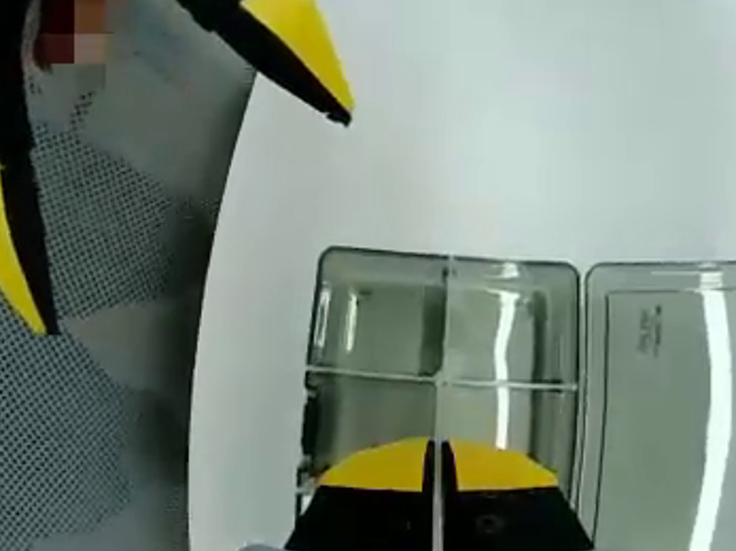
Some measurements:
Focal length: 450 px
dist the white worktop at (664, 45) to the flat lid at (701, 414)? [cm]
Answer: roughly 27.7 centimeters
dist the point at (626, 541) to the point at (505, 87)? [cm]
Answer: roughly 27.3 centimeters
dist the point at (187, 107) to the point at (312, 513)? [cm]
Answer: roughly 26.2 centimeters
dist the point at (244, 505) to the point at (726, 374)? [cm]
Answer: roughly 25.7 centimeters
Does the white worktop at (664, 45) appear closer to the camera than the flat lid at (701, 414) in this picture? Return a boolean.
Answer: false
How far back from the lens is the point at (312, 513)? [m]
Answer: roughly 0.074 meters
